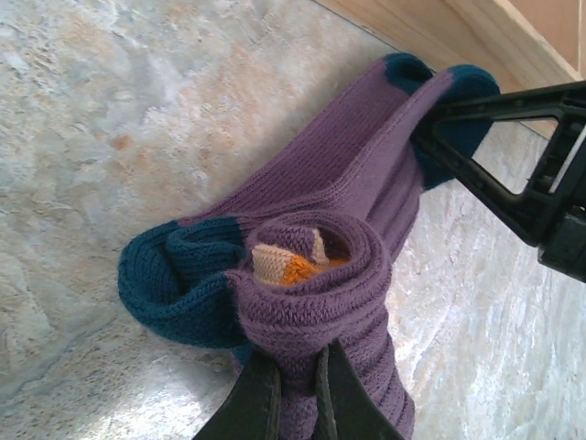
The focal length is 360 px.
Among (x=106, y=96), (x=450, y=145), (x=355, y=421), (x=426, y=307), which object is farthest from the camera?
(x=426, y=307)

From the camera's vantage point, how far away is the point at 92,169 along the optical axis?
3.96 inches

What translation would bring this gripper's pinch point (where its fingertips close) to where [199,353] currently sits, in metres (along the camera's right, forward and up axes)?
(-0.032, 0.024, -0.011)

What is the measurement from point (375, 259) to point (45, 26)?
10.6 cm

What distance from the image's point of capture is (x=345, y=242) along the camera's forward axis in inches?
3.65

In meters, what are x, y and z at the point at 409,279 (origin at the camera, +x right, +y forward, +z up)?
(0.063, 0.191, -0.031)

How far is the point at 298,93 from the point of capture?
0.477 ft

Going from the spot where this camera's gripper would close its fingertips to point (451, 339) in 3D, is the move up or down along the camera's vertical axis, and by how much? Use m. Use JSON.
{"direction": "down", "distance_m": 0.039}

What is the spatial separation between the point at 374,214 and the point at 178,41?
92 millimetres

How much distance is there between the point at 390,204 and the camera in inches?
5.84

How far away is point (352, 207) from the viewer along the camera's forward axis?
0.392 ft

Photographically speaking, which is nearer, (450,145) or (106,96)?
(106,96)

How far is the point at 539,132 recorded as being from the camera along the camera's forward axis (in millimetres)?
299

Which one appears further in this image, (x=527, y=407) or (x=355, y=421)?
(x=527, y=407)

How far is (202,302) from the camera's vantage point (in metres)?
0.085

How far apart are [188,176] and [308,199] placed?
0.132 ft

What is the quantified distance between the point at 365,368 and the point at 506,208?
0.094m

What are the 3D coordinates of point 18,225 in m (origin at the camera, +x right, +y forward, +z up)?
(-0.069, 0.090, -0.001)

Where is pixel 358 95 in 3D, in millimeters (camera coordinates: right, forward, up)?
(27, 145, 51)

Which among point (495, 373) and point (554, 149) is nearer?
point (554, 149)

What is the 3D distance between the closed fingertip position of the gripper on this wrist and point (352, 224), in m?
0.036

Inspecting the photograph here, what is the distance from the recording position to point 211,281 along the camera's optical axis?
86mm

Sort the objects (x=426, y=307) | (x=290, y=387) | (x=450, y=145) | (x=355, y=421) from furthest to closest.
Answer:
(x=426, y=307) → (x=450, y=145) → (x=290, y=387) → (x=355, y=421)

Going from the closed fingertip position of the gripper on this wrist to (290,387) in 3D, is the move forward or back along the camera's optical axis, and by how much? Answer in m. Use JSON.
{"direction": "back", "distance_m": 0.017}

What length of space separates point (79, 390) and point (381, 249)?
91mm

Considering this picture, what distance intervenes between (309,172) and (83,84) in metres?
0.072

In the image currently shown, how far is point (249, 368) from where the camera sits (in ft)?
0.230
